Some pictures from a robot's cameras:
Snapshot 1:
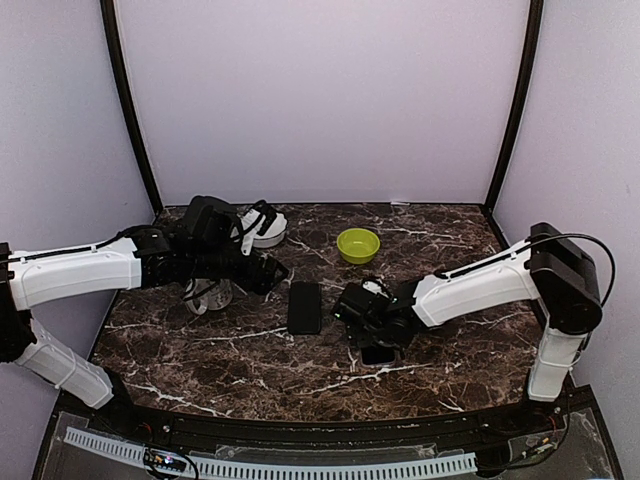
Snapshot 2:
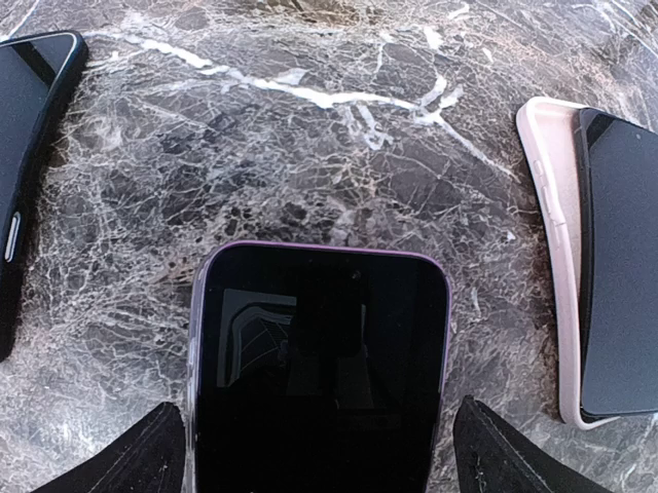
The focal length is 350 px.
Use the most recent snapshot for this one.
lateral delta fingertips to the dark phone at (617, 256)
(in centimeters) It comes to 13.1 cm right.
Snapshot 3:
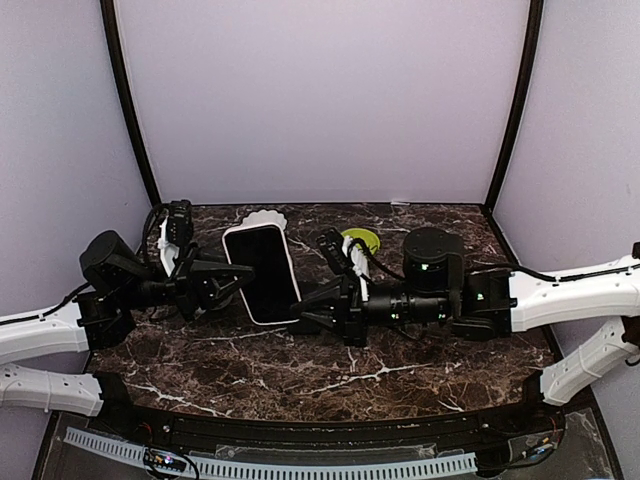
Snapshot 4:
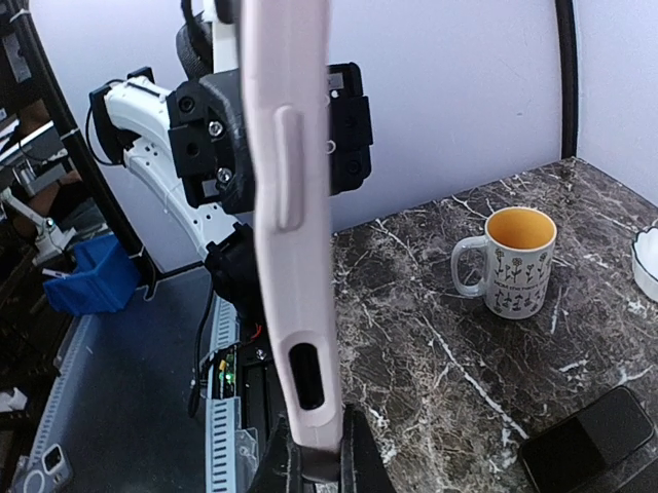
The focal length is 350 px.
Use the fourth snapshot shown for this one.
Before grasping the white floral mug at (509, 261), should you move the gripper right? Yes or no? Yes.
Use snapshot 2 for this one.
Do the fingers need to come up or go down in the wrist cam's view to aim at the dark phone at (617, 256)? It has to go up to point at the dark phone at (617, 256).
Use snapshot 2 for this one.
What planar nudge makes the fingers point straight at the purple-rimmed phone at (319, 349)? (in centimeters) Go 0.0 cm left and 2.2 cm up.
